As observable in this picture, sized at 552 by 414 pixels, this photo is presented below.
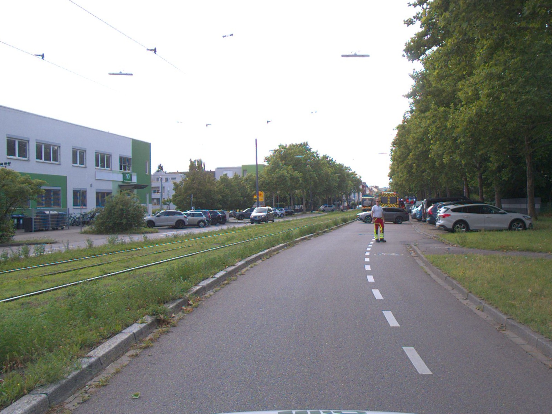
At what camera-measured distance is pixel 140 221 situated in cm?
4100

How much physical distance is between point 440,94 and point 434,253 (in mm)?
23224

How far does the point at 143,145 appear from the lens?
6821cm

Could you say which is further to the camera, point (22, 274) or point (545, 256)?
point (22, 274)

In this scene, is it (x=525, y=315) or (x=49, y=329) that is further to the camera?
(x=525, y=315)

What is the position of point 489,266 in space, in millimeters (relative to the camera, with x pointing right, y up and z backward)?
(4405, -1179, -11378)

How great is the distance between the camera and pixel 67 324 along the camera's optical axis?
6.61m

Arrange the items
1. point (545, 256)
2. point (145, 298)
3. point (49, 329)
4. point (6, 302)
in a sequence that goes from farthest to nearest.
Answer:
point (545, 256) → point (6, 302) → point (145, 298) → point (49, 329)

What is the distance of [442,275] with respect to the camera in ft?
38.0

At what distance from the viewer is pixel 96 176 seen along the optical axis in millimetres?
57272

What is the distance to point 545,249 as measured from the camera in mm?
15837

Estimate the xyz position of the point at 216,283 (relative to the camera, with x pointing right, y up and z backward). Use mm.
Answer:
(-1138, -1390, -10677)

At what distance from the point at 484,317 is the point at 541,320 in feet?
3.01

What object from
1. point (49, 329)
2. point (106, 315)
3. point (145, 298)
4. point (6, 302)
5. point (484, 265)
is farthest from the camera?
point (484, 265)

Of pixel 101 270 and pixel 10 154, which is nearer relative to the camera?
pixel 101 270

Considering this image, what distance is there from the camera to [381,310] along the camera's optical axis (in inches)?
313

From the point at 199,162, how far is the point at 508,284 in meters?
72.6

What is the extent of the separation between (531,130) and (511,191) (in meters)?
34.3

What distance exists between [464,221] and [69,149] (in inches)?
1527

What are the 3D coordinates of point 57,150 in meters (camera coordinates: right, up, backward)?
(-19.89, 4.90, -51.34)

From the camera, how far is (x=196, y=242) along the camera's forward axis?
2497 centimetres

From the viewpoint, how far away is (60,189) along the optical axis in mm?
51374

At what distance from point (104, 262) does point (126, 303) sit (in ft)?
29.0
